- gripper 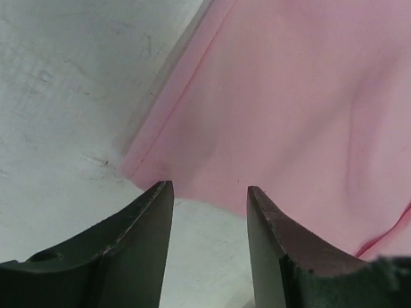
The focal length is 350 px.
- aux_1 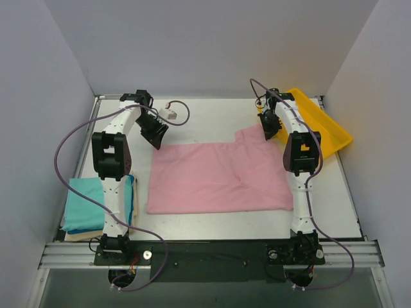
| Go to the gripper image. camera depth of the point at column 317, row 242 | 3.4 inches |
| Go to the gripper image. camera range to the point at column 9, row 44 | 5.3 inches |
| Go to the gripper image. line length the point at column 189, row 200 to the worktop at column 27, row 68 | 3.9 inches |
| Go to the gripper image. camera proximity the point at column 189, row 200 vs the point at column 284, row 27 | the point at column 284, row 27 |
